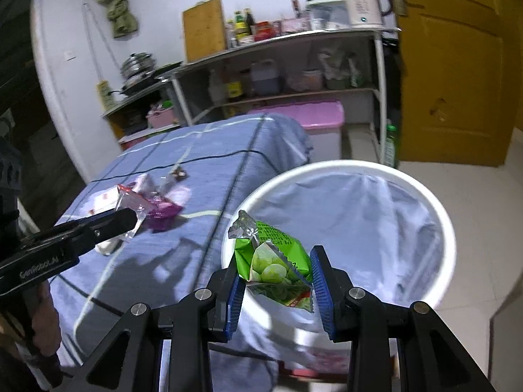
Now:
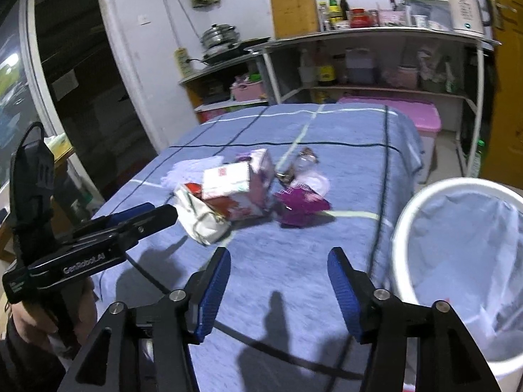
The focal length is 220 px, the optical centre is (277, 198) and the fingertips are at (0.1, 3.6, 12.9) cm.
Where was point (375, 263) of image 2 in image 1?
[211, 250]
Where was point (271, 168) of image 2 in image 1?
[150, 188]
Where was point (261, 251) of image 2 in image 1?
[139, 253]
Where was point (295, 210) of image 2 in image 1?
[153, 217]
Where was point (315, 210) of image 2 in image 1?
[167, 215]
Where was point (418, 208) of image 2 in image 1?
[258, 199]
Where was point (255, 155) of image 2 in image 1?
[140, 180]
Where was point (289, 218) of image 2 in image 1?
[153, 224]
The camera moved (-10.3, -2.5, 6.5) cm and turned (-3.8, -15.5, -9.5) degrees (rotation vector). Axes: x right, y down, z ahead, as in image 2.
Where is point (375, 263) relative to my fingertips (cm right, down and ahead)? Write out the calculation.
Match in image 1: (211, 250)
Lens distortion: too large to triangulate
Estimated depth ≈ 17.6 cm
Right of the camera ≈ 8.8 cm
Down from the camera ≈ 5.8 cm
Offset = (right, down, depth) − fingertips = (8.8, 5.8, 17.6) − (0.1, 3.6, 12.9) = (8.7, 2.2, 4.7) cm
If I closed now, would that point be between the fingertips? no
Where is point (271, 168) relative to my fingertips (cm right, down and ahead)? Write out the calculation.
Match in image 1: (150, 188)
Lens distortion: too large to triangulate
Estimated depth ≈ 30.8 cm
Right of the camera = (x − centre x) × depth / focal length = (271 − 277) × 30.8 / 220 = -0.8 cm
Down from the camera = (y − centre y) × depth / focal length = (168 − 198) × 30.8 / 220 = -4.2 cm
Offset = (right, down, depth) − fingertips = (-0.8, -4.2, 30.8) − (0.1, 3.6, 12.9) = (-0.9, -7.8, 17.9) cm
If I closed now, would that point be between the fingertips? no
